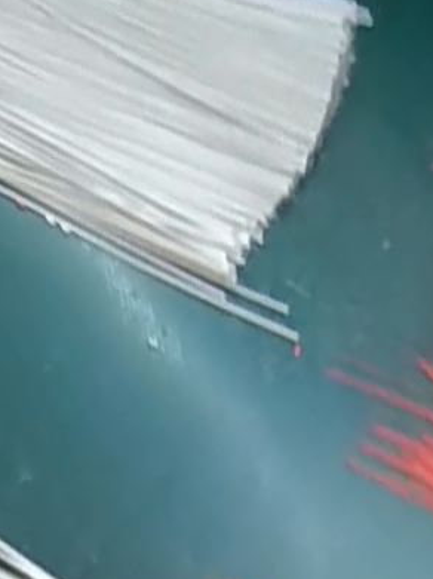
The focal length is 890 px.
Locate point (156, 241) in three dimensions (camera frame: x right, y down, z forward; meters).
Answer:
(-0.019, -0.015, 0.283)

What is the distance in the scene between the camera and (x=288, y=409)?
26.0cm

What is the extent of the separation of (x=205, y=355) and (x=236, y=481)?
1.60 inches

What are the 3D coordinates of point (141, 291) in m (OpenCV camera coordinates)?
(-0.023, 0.001, 0.276)

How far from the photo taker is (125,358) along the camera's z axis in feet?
0.864

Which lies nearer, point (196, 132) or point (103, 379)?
point (103, 379)

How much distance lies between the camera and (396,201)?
0.308 m

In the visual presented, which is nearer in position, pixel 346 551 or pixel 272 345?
pixel 346 551

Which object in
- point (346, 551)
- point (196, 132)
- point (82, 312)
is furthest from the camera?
point (196, 132)

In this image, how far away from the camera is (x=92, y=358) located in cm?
26.3

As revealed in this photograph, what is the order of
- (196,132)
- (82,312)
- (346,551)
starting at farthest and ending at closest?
(196,132), (82,312), (346,551)

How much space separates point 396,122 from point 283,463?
0.144m

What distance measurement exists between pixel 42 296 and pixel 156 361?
41 mm

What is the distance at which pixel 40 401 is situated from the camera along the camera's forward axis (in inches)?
10.04

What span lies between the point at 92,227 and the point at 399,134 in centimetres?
11.9

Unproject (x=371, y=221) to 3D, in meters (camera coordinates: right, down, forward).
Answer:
(0.052, -0.022, 0.301)

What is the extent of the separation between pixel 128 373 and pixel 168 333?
0.060 feet

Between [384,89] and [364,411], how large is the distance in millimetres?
136

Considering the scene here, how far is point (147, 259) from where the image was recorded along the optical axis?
281 millimetres

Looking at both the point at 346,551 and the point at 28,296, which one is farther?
the point at 28,296

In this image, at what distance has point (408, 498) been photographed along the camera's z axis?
0.812 ft

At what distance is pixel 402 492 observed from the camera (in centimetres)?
24.8

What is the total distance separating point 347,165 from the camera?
1.018ft
